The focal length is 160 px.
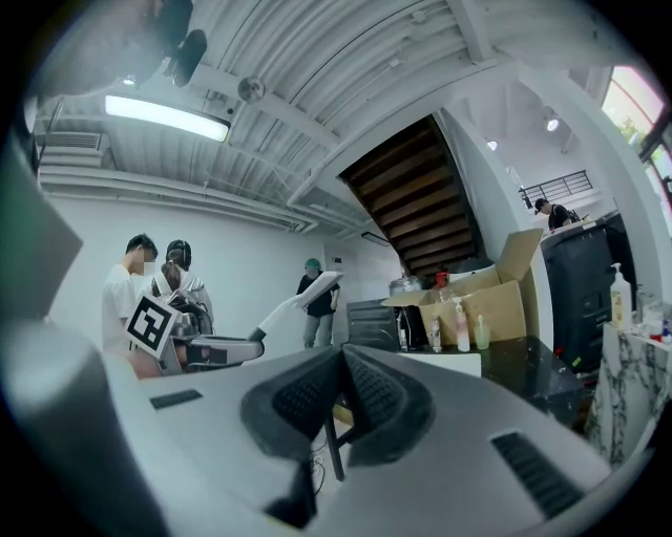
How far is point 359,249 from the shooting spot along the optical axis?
404.6 centimetres

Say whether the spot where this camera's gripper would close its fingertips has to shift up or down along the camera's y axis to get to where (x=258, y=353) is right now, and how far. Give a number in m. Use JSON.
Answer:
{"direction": "down", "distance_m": 0.075}

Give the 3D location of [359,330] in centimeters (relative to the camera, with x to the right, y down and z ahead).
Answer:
(16.7, 58.3, 137.2)

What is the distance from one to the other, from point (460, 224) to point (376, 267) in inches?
101.64

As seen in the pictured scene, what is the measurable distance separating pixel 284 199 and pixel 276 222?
1.397 feet

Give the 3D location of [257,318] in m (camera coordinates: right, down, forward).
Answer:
(-1.173, 0.728, 2.024)

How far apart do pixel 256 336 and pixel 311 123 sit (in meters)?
1.79

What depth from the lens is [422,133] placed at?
4.121 ft

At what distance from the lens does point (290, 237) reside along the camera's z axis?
2.72 meters

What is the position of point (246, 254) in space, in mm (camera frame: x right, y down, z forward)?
(-1396, -182, 2127)

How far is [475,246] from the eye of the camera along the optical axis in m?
2.02

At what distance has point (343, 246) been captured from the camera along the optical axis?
11.977 feet

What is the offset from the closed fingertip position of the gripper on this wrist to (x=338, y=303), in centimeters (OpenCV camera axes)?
(-4.3, 69.3, 303.6)

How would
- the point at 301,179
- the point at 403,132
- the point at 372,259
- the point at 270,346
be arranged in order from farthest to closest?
1. the point at 372,259
2. the point at 270,346
3. the point at 301,179
4. the point at 403,132

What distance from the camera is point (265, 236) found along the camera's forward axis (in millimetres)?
2394

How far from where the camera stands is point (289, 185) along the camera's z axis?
6.740ft

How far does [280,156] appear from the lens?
1612mm

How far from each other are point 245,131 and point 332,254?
8.374 ft

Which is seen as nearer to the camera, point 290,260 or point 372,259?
point 290,260

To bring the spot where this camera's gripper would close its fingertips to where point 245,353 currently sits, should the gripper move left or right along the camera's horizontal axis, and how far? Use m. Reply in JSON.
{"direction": "left", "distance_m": 0.127}

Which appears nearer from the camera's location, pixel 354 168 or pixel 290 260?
pixel 354 168

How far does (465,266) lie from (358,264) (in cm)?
266.0

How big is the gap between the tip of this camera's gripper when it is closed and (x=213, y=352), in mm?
177

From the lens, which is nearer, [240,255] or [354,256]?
[240,255]

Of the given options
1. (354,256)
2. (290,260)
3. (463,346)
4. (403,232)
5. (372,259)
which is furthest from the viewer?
(372,259)

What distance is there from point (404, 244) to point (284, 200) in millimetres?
2074

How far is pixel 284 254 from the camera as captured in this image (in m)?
2.57
